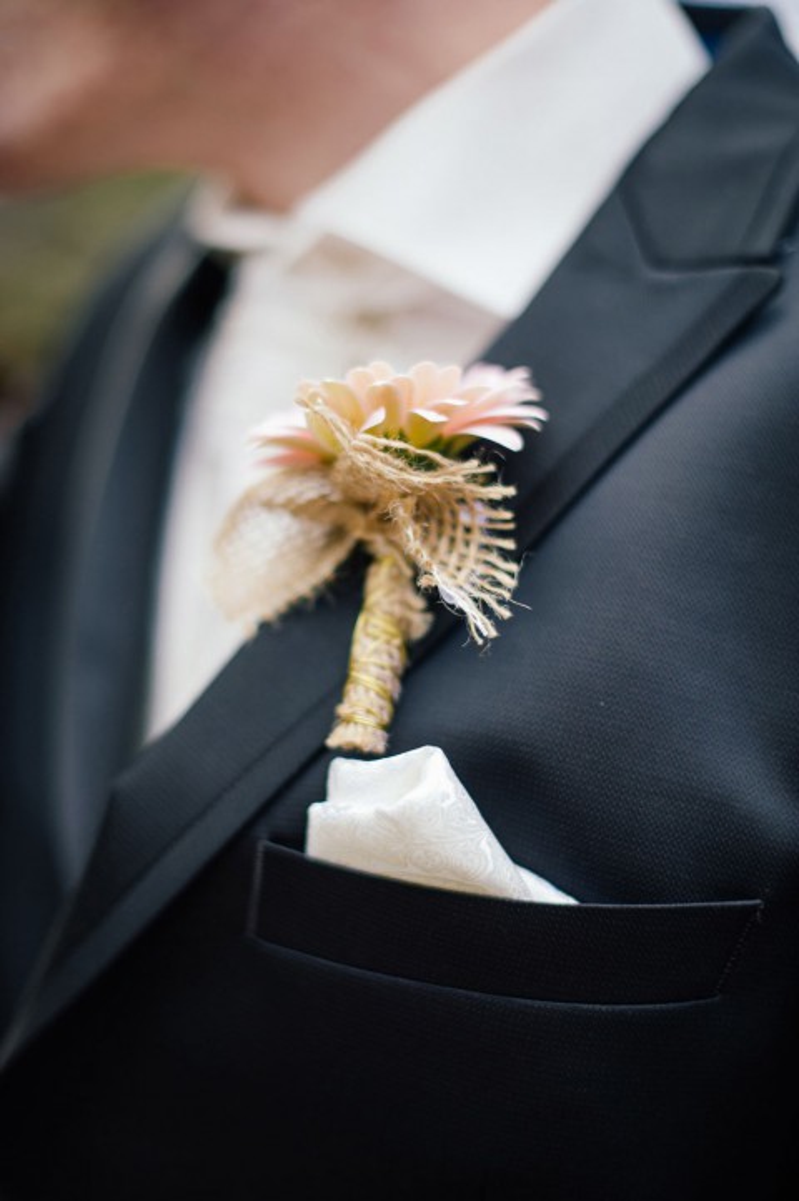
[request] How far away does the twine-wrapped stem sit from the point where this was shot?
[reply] 262 mm.
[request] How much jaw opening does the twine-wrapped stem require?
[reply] 12 mm.
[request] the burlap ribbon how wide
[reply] 62 mm.
